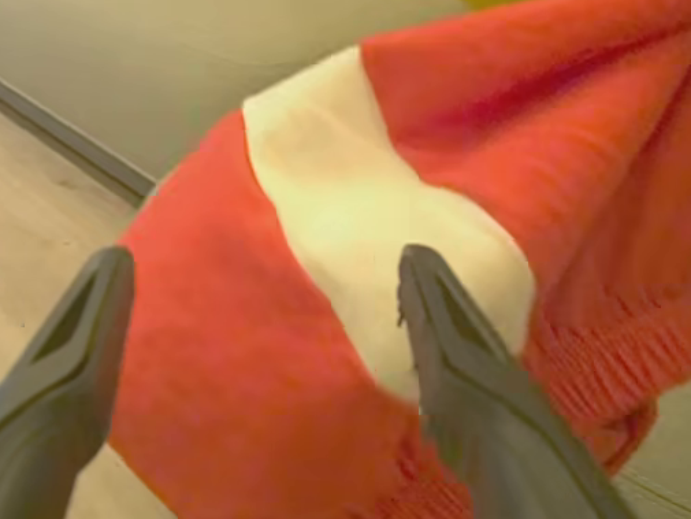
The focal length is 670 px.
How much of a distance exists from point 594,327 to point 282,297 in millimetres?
69

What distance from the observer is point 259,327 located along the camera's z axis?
151 millimetres

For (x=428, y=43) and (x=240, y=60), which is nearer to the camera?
(x=428, y=43)

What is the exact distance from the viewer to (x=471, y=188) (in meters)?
0.14

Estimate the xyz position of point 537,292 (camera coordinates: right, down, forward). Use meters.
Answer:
(0.037, 0.006, 0.137)

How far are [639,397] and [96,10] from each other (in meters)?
1.04

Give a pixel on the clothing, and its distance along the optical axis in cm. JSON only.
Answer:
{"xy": [574, 126], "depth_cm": 13.6}

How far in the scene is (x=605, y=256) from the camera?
0.494ft

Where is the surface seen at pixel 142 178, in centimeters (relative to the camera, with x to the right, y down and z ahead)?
(-32.2, -12.8, 102.9)

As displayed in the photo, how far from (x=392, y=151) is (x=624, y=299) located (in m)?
0.06

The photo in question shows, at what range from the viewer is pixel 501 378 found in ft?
0.27

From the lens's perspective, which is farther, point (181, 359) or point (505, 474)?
point (181, 359)

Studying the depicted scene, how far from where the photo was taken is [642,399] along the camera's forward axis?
158 mm

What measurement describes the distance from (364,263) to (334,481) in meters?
0.05

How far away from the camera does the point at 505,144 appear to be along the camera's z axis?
0.14 meters

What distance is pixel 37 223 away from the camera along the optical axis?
1.07m

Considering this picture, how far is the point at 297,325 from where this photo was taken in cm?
14.7

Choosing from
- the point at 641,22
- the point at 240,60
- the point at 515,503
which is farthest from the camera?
the point at 240,60
